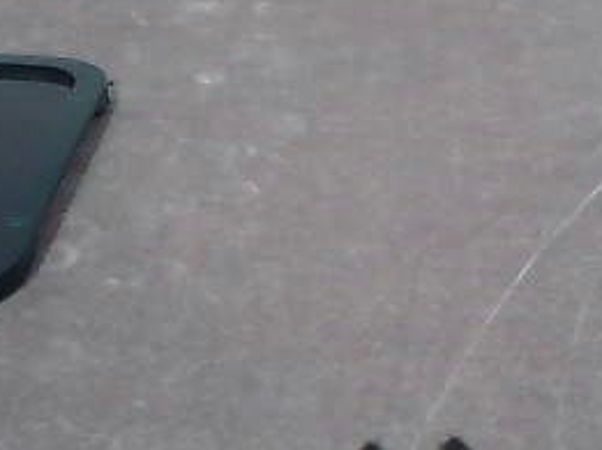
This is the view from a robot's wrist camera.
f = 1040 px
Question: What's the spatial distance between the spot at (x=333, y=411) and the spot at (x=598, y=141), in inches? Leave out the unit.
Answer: 7.9

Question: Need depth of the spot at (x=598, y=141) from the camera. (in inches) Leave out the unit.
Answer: 16.9

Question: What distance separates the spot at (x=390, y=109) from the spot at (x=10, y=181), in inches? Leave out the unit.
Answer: 6.2

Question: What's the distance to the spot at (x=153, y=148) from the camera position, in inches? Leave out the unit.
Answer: 16.1

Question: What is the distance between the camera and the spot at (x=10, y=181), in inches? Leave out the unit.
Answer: 14.8

